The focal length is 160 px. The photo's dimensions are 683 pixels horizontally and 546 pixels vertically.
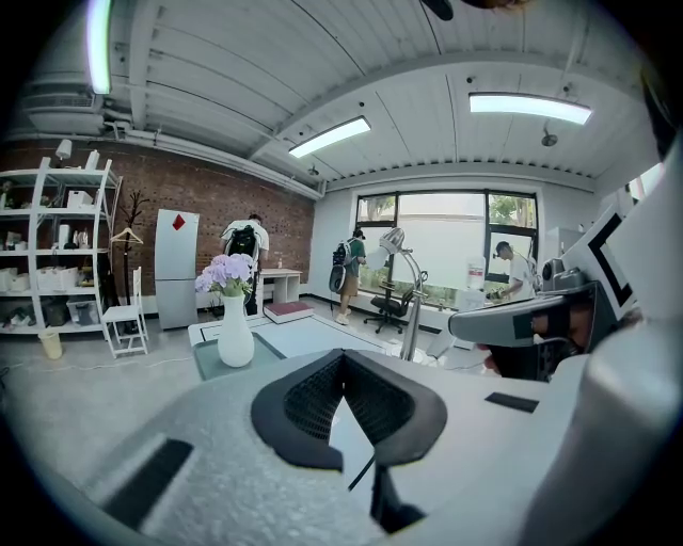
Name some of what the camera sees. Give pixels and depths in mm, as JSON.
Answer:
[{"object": "vase", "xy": [235, 334], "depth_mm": 364}]

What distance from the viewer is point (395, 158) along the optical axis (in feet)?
7.548

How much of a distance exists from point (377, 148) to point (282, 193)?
6.753 feet

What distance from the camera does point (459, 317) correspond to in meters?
0.109

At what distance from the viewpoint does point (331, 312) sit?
3047 mm

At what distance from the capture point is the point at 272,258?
314.3 centimetres

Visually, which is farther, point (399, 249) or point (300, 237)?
point (300, 237)

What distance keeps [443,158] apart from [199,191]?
3.841 meters

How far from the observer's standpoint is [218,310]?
7.241ft

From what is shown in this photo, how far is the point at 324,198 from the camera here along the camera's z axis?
12.226 feet

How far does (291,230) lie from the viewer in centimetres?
343.2

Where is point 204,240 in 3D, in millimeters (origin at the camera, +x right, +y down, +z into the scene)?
(-2144, -473, 2061)

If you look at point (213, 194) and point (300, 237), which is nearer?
point (213, 194)

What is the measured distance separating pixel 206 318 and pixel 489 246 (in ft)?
15.118

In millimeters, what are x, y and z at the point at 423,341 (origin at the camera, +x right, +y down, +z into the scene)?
(1182, 1034, 2084)

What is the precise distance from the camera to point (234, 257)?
0.383 metres

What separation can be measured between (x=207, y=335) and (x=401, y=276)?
9.866 ft

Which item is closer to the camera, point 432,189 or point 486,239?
point 486,239
